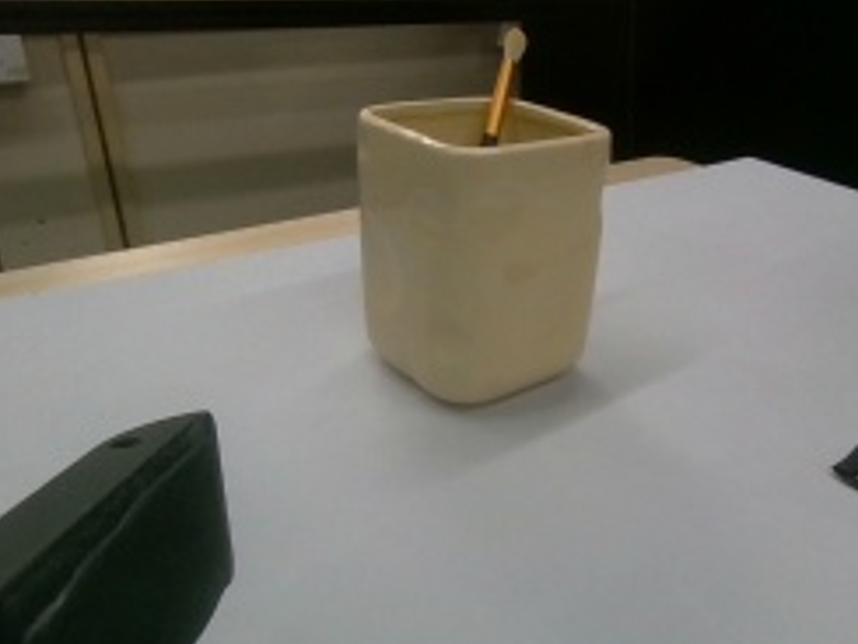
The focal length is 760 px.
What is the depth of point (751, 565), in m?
0.248
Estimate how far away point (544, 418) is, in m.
0.314
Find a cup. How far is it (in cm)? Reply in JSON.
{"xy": [481, 215], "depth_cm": 26.9}
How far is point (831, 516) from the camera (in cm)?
27.1
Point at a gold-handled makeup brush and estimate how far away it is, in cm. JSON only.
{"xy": [513, 43], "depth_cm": 33.2}
